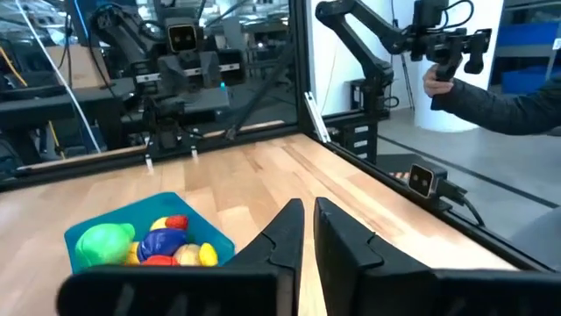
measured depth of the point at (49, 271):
35.4 centimeters
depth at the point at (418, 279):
3.7 centimeters
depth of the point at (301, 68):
73.9 centimeters
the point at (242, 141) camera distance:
75.4 centimeters
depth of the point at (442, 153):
280.4 centimeters
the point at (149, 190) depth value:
54.9 centimeters
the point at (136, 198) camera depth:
52.2 centimeters
